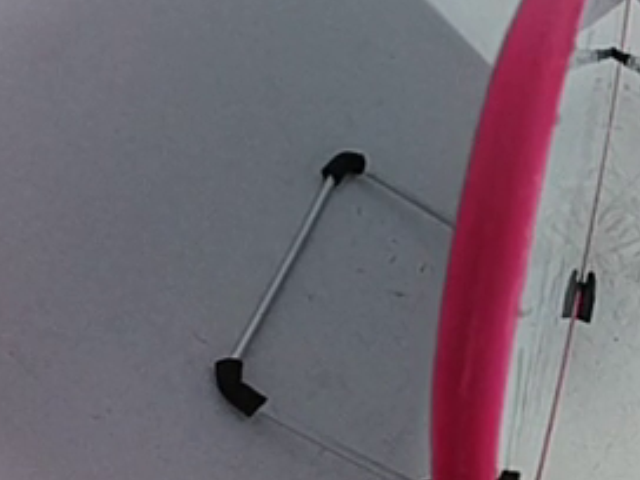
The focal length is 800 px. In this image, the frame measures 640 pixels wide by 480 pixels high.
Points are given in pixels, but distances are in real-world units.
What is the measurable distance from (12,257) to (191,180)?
0.315 feet

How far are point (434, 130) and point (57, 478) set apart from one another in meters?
0.30

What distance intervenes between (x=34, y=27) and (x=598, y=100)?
428mm

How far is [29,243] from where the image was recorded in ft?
1.04

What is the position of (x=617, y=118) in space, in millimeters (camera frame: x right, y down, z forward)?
(235, -94, 597)

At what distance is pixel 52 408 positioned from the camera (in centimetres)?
29.2

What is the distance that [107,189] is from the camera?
345 millimetres

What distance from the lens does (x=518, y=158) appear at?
65 millimetres

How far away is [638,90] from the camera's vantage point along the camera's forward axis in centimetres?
63.6

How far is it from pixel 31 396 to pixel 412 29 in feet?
1.12

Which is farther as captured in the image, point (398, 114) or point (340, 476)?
point (398, 114)

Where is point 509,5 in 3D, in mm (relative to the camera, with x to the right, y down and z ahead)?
(144, -180, 586)

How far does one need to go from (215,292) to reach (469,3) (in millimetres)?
326

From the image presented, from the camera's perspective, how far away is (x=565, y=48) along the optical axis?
0.236 feet

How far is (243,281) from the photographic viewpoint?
0.36 m

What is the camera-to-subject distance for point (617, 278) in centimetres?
50.1

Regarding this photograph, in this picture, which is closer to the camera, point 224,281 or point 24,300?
point 24,300

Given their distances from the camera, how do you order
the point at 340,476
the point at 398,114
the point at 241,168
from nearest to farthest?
the point at 340,476 < the point at 241,168 < the point at 398,114

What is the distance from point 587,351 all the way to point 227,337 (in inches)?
8.87

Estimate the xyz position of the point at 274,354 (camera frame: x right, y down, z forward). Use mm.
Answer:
(-21, 50, 352)

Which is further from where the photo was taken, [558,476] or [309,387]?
[558,476]

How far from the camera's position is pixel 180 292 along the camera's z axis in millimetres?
342

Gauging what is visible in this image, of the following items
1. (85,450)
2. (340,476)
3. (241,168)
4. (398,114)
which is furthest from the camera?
(398,114)
